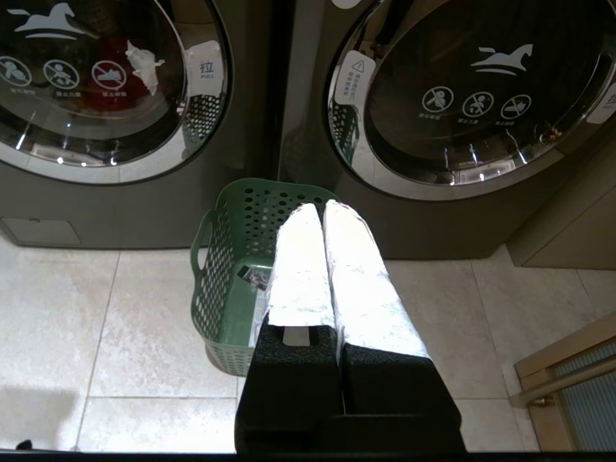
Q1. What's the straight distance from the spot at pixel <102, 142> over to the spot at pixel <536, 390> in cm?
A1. ~101.2 cm

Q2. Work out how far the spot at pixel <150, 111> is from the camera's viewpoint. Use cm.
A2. Depth: 72.9 cm.

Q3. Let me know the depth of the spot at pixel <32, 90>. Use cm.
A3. Estimated at 66.6 cm.

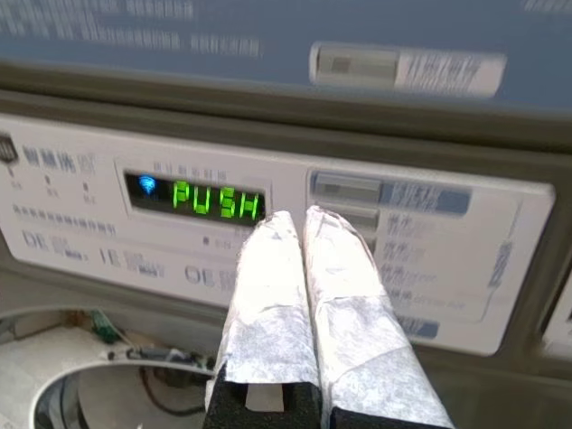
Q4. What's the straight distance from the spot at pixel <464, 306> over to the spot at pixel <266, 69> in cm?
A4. ~13.5 cm

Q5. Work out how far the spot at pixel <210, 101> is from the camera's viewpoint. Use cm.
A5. Depth: 22.0 cm.

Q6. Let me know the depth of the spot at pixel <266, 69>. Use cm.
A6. Estimated at 20.5 cm.

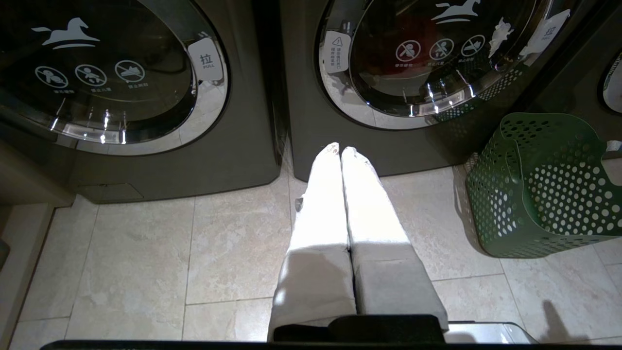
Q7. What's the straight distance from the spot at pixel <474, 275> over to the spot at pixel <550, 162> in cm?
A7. ~44.4 cm

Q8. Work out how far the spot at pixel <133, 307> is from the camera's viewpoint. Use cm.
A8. Depth: 95.7 cm.

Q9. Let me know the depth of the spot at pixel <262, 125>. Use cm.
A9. Estimated at 88.2 cm.

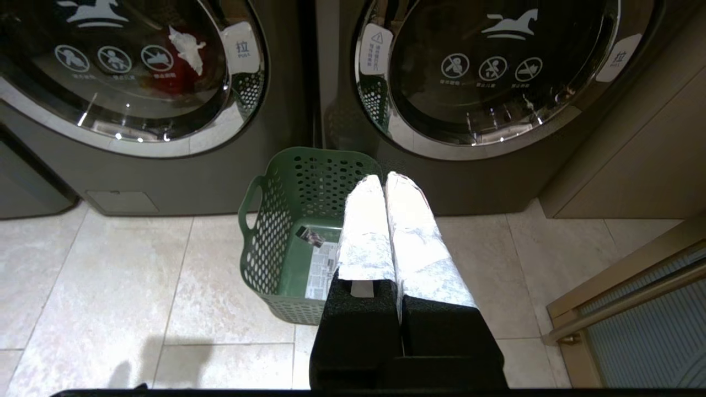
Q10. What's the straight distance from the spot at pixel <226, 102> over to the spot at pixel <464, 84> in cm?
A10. ~48.2 cm

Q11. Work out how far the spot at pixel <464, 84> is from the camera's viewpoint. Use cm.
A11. Depth: 69.8 cm.

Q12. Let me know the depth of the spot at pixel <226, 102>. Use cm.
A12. Estimated at 73.5 cm.

